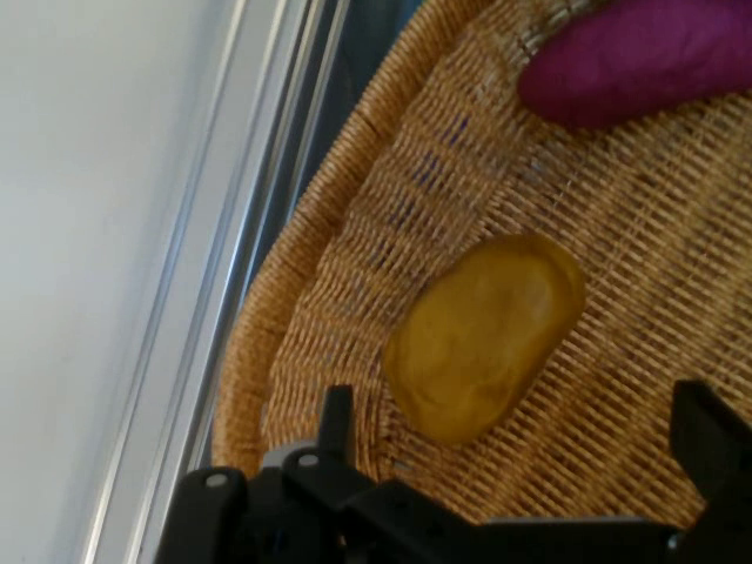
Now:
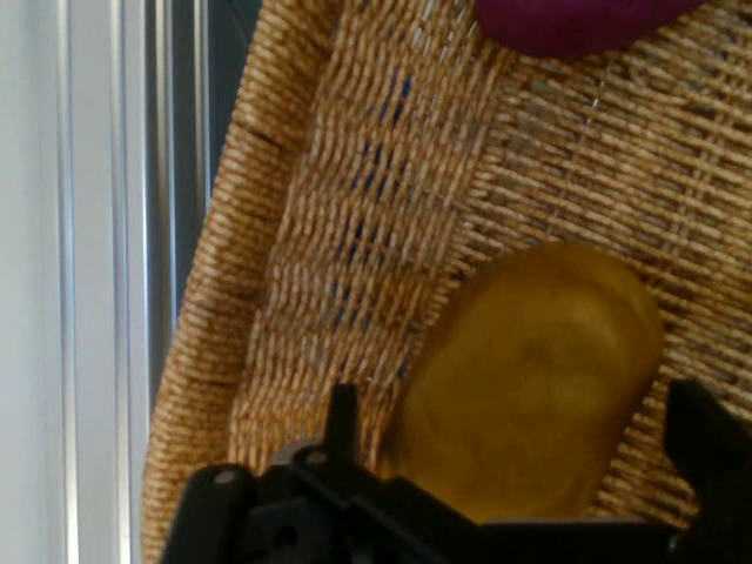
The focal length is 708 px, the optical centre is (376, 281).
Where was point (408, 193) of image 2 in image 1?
[447, 192]
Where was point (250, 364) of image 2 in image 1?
[319, 270]
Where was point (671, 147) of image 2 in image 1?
[623, 199]
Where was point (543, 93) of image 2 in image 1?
[551, 149]
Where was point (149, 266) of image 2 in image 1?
[249, 218]
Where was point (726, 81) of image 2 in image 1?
[667, 165]
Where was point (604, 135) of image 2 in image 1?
[583, 183]
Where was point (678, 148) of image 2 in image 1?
[628, 201]
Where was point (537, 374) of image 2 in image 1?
[500, 301]
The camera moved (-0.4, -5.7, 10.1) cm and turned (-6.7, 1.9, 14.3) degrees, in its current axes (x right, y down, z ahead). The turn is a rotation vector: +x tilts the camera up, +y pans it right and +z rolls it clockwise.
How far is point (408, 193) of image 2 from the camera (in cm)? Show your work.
Match in image 1: (447, 192)
Lens distortion: small
With the camera's turn undone = (447, 192) rotated by (6.7, -1.9, -14.3) degrees = (390, 95)
Disparity in y = 95 - 193 = -98 px
Pixels from centre = 95 - 281 = -186 px
Depth = (focal length * move down - pixels from centre * move ahead) / disparity = (708 * (-5.7) - (-186) * 10.1) / (-98) = (-4035.6 - (-1878.6)) / (-98) = -2157 / (-98) = 22.0 cm
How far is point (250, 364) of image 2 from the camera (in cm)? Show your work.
Match in image 1: (319, 270)
Lens distortion: small
With the camera's turn undone = (319, 270) rotated by (6.7, -1.9, -14.3) degrees = (284, 205)
Disparity in y = 205 - 364 = -159 px
Pixels from centre = 205 - 281 = -76 px
Depth = (focal length * move down - pixels from centre * move ahead) / disparity = (708 * (-5.7) - (-76) * 10.1) / (-159) = (-4035.6 - (-767.6)) / (-159) = -3268 / (-159) = 20.6 cm
